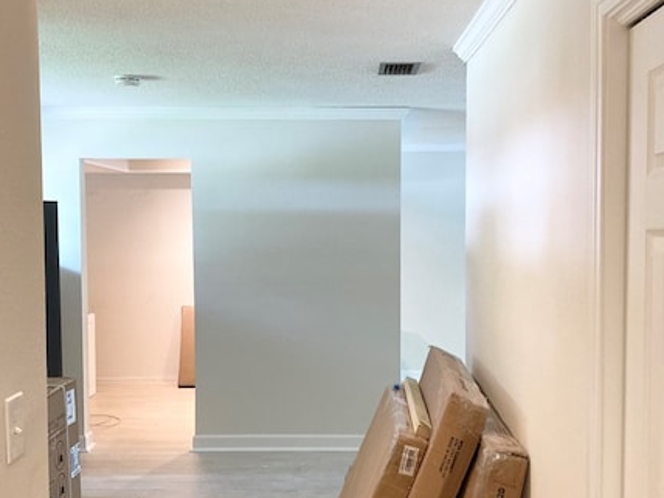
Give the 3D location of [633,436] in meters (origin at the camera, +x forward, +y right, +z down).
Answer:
(1.33, 0.64, 0.40)

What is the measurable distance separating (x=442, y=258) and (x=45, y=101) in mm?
3832

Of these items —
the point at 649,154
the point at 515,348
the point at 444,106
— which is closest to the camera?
the point at 649,154

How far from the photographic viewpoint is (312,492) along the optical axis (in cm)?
382

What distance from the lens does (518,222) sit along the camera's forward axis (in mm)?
2059

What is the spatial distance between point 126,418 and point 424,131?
359 cm

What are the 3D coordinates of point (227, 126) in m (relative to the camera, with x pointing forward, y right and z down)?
(4.53, -0.76, -0.89)

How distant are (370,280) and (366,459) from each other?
83.7 inches

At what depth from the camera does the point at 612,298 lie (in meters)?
1.37

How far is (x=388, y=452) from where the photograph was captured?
206 cm

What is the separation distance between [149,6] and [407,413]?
1789mm

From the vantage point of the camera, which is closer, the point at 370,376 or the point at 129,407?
the point at 370,376

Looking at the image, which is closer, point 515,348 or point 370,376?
point 515,348

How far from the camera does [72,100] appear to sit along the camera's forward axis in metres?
4.09

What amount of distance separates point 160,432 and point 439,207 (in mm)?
3336

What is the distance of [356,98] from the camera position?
407 cm

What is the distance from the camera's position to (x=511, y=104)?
216cm

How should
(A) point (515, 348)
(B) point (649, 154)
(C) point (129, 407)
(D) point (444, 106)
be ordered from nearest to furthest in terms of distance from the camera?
(B) point (649, 154), (A) point (515, 348), (D) point (444, 106), (C) point (129, 407)

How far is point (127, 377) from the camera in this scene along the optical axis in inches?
263

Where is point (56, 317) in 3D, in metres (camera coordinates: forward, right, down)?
(4.07, -1.79, 0.45)

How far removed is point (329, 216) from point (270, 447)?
1.75 m

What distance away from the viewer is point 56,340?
158 inches

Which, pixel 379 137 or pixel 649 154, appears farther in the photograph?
pixel 379 137
